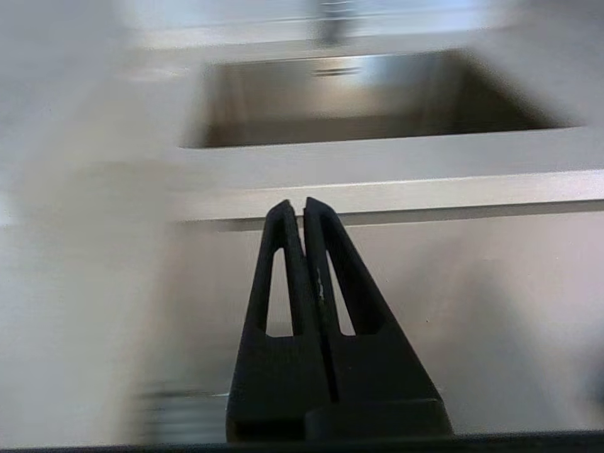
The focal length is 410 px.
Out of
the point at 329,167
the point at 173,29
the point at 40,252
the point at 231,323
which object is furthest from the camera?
the point at 173,29

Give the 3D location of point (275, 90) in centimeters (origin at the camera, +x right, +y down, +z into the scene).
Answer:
(-6.4, -32.0, 95.8)

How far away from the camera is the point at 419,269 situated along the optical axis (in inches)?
23.07

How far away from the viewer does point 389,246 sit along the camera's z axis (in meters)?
0.558

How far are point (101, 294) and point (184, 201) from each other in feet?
0.528

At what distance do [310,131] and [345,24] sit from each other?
0.278 meters

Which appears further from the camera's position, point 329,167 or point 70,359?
point 329,167

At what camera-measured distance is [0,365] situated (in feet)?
0.886

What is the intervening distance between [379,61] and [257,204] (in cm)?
62.9

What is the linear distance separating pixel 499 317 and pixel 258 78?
2.271ft

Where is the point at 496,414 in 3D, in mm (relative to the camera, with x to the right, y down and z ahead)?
(376, 368, 821)

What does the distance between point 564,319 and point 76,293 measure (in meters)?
0.683

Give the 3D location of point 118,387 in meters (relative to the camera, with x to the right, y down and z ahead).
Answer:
(-0.121, 0.106, 0.257)

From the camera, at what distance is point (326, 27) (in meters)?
1.026

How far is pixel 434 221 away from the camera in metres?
0.535

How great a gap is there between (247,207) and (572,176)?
357mm

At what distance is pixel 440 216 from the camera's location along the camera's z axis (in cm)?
53.5

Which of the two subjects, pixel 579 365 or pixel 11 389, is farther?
pixel 579 365

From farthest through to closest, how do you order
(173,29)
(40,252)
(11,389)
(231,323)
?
1. (173,29)
2. (231,323)
3. (40,252)
4. (11,389)

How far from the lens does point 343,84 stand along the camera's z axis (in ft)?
3.168

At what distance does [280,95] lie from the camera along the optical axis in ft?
3.171

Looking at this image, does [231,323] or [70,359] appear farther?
[231,323]

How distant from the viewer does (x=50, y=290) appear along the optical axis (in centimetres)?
32.7
